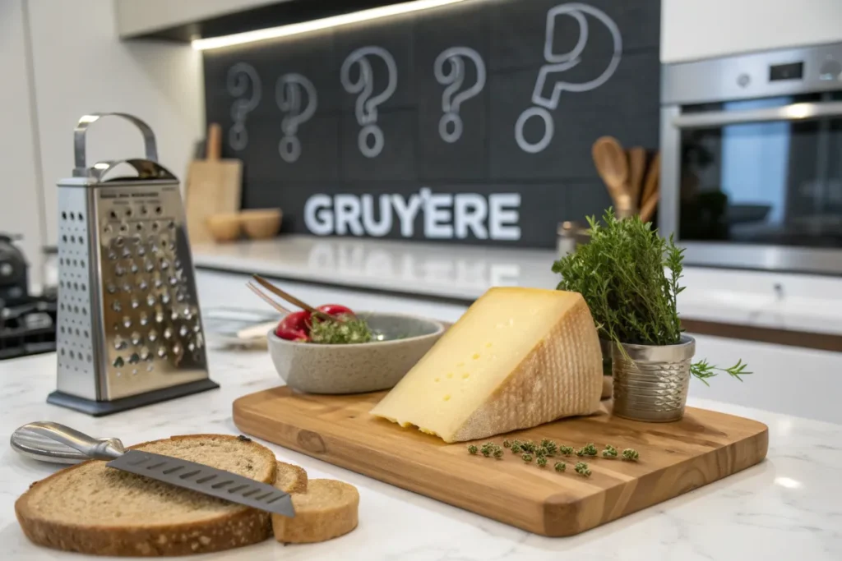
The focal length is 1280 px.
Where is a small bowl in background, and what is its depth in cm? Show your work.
Position in the image: (357, 356)
Edges: (278, 373), (443, 332)
Size in the image = sqrt((443 - 278)^2 + (373 - 332)^2) = 170 px
Real size ≈ 14.0 cm
Depth = focal length * real size / size in the image = 1280 * 14.0 / 170 = 105.4 cm
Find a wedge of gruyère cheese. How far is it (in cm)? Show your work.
Position in the image: (502, 369)
Edges: (377, 416), (595, 331)
Size in the image = sqrt((595 - 377)^2 + (416 - 331)^2) = 234 px
Real size ≈ 17.4 cm
Depth = focal length * real size / size in the image = 1280 * 17.4 / 234 = 95.2 cm
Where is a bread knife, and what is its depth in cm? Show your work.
Position in the image: (147, 466)
Edges: (16, 431), (291, 502)
Size in the image = sqrt((291 - 16)^2 + (502 - 431)^2) = 284 px
Real size ≈ 18.8 cm
Depth = focal length * real size / size in the image = 1280 * 18.8 / 284 = 84.7 cm
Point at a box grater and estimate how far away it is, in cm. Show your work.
Position in the image: (126, 284)
Edges: (115, 112), (131, 408)
Size in the image = sqrt((131 - 115)^2 + (408 - 112)^2) = 296 px
Real size ≈ 25.2 cm
Depth = focal length * real size / size in the image = 1280 * 25.2 / 296 = 109.0 cm
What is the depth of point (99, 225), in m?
1.07
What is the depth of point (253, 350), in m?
1.36
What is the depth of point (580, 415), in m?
0.97
